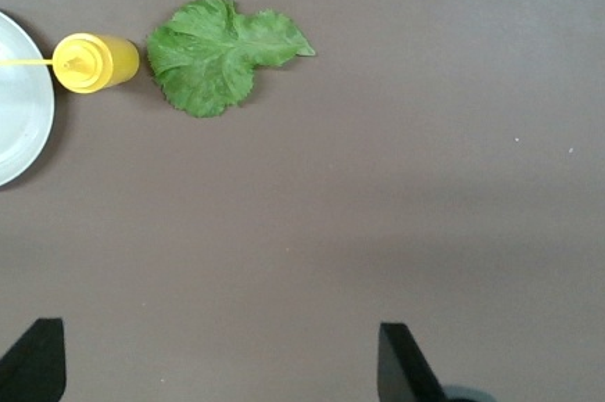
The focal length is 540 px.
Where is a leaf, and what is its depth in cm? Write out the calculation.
Position in the image: (204, 54)
Edge pixels: (161, 87), (275, 13)
Size in the image = sqrt((275 - 161)^2 + (87 - 13)^2) = 136 px
Real size: about 14.0 cm
Depth = focal length * real size / size in the image = 540 * 14.0 / 136 = 55.6 cm
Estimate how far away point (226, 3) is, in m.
0.548
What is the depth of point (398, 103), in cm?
58.3
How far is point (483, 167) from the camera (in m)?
0.597
